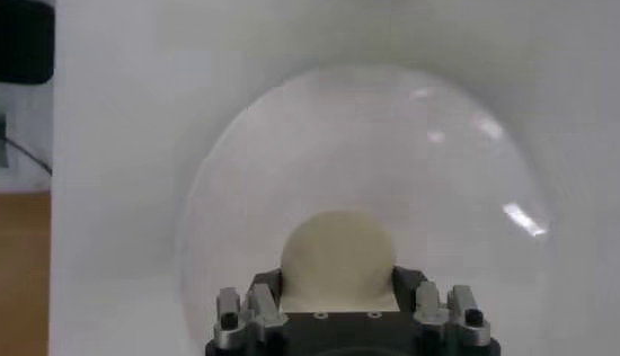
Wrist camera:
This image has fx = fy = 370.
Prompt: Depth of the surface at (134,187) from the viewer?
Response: 29.7cm.

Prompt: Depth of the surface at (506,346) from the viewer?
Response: 32.0cm.

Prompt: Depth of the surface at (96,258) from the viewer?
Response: 29.0cm.

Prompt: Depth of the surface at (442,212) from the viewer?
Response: 32.4cm.

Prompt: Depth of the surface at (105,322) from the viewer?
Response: 28.8cm.

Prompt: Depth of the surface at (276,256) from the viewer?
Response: 30.3cm.

